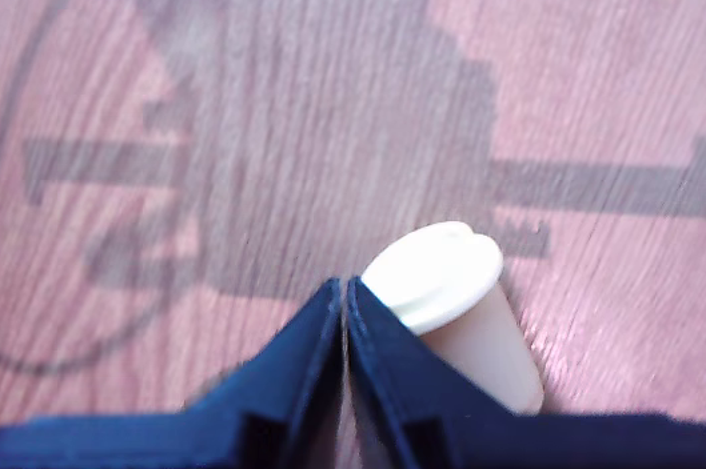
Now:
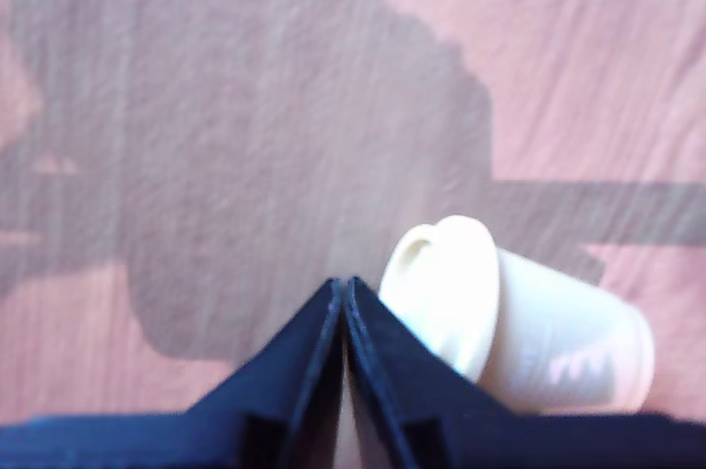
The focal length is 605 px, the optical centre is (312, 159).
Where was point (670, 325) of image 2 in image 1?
out of view
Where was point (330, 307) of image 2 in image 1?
on the gripper
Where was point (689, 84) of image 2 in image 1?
out of view
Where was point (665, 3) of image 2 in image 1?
out of view
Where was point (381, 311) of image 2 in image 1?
on the gripper
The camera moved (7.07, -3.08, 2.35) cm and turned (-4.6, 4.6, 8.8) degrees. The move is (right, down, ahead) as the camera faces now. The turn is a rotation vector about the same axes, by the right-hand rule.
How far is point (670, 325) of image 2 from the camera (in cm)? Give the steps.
In image 1: out of view, so can't triangulate
Depth ≈ 13.1 cm
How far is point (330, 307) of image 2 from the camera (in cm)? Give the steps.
In image 1: it moves with the camera, so can't triangulate
Depth ≈ 11.4 cm
